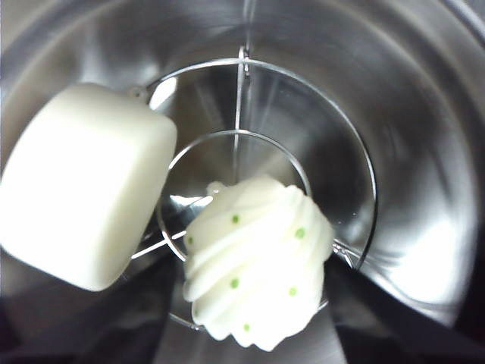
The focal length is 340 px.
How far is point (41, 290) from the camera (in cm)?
11.5
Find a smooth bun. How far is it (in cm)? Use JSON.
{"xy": [84, 186], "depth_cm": 8.7}
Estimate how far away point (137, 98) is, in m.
0.123
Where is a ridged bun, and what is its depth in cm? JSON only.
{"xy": [258, 262], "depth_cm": 10.1}
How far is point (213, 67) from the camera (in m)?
0.135
